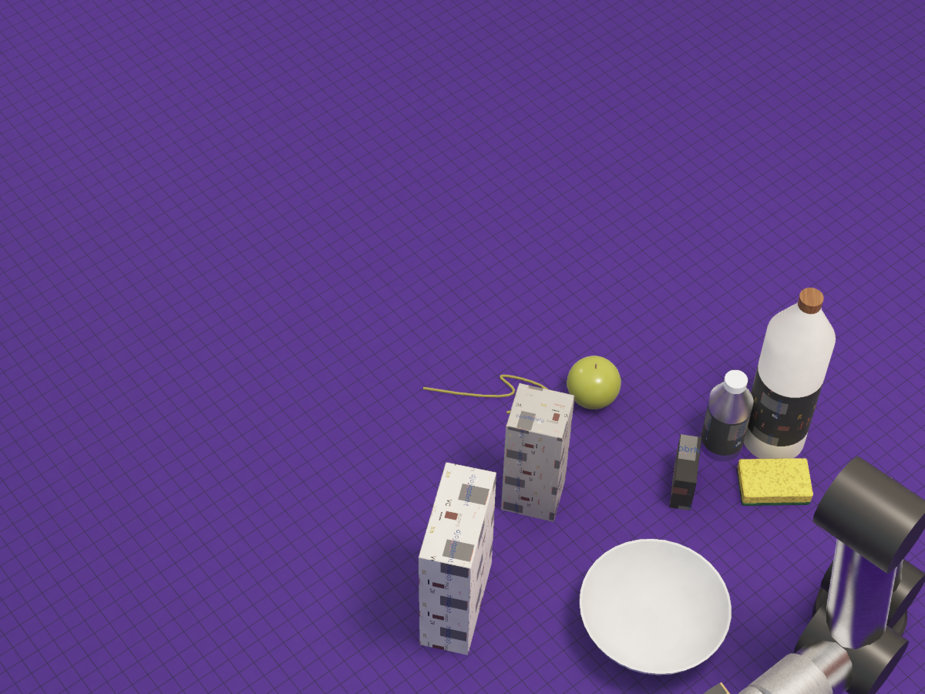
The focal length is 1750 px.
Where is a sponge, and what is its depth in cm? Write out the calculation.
Position in the image: (774, 482)
Opposite edges: (738, 482), (810, 481)
Span in pixels = sqrt((810 - 738)^2 + (482 - 481)^2) = 72 px
True span ≈ 9.7 cm
Distance from the camera = focal length * true span / span in pixels = 1750 * 9.7 / 72 = 235.8 cm
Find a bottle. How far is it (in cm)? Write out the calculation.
Position in the image: (727, 418)
Opposite edges: (706, 410), (748, 420)
Span in pixels = sqrt((748 - 706)^2 + (420 - 410)^2) = 43 px
True span ≈ 5.7 cm
Distance from the camera = focal length * true span / span in pixels = 1750 * 5.7 / 43 = 232.0 cm
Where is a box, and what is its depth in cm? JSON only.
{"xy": [456, 557], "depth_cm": 205.8}
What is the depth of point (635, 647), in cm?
223.2
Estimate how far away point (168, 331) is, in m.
2.53
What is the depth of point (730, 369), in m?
2.50
